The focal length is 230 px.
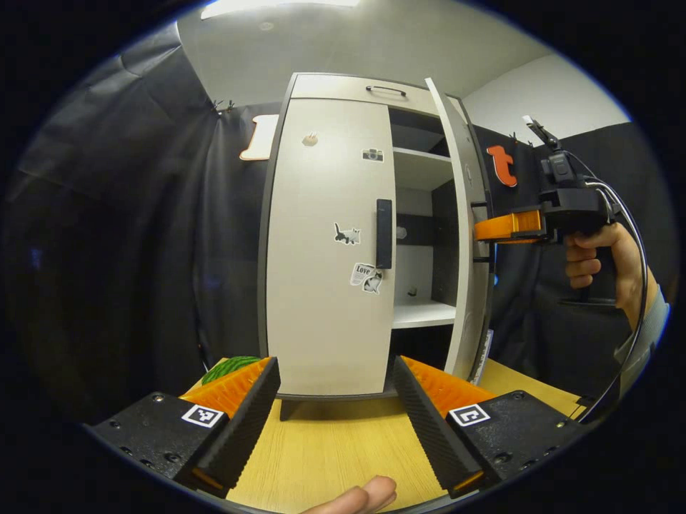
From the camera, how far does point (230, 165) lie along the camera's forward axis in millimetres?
785

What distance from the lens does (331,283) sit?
0.42m

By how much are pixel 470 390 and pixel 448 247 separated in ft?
2.10

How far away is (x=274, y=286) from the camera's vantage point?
0.40 metres

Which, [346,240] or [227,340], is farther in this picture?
[227,340]

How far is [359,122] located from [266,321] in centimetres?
52.3

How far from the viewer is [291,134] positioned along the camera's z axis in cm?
41.4

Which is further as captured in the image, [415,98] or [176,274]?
[176,274]

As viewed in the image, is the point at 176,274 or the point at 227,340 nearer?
the point at 176,274

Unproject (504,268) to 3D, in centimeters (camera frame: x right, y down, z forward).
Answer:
(69.2, 5.0, 80.5)

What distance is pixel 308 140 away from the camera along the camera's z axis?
0.42m

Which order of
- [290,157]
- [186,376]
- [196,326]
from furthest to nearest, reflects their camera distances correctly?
[196,326] → [186,376] → [290,157]

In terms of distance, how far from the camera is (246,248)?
0.80 m

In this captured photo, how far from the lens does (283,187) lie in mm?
408

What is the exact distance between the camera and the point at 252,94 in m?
0.81

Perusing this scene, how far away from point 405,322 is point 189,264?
775 millimetres

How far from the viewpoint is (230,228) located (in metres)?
0.79

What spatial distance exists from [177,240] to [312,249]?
1.872 ft

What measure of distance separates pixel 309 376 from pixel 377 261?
0.30 metres

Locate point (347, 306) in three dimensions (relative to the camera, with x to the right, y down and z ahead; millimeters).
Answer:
(9, 107, 424)

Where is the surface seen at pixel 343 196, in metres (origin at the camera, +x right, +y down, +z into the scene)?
(0.001, -0.131, 0.424)

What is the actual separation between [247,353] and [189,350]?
24.5cm

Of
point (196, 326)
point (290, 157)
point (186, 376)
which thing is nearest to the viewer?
point (290, 157)
